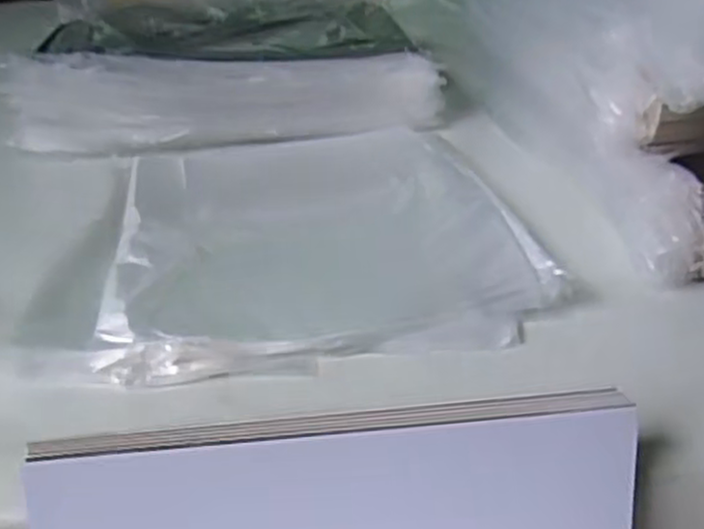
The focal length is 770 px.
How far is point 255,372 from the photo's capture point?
1.345ft

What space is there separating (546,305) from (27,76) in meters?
0.486

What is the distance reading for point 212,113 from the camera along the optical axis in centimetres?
69.6

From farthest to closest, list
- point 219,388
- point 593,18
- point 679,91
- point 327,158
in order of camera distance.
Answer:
1. point 327,158
2. point 593,18
3. point 679,91
4. point 219,388

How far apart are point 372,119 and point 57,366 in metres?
0.408

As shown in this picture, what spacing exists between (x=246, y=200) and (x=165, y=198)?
6.3cm

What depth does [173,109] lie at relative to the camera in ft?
2.279

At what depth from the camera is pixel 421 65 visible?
726 mm

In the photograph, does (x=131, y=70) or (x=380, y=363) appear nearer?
(x=380, y=363)

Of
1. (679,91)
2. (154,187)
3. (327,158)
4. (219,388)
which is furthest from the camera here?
(327,158)

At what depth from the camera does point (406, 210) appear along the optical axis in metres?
0.569

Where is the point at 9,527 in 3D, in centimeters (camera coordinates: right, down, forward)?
(-15.1, 11.6, 32.3)

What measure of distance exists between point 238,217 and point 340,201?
80mm

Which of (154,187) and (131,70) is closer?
(154,187)

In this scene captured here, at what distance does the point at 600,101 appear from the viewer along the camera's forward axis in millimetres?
494

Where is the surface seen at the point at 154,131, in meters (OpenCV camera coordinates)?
(-0.179, -0.119, 0.697)

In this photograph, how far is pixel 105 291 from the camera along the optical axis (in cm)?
47.2

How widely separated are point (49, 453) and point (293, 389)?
135mm

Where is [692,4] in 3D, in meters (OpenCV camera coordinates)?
(0.174, -0.132, 0.412)

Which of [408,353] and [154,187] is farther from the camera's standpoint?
[154,187]

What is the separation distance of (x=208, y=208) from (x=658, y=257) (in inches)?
12.37

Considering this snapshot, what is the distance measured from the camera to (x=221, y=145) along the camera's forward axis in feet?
2.307

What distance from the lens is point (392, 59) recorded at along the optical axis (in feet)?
2.353
